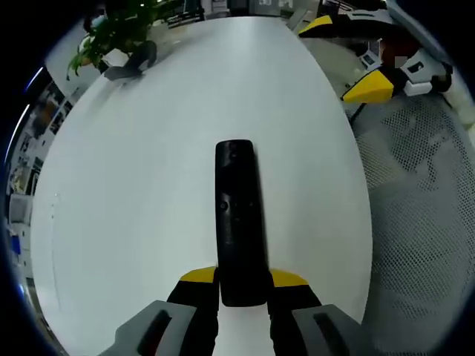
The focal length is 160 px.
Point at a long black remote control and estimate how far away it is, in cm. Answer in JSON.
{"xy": [243, 268], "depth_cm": 10.6}
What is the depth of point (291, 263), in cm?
12.3
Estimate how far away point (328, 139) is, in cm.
16.5
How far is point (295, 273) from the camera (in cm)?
11.9
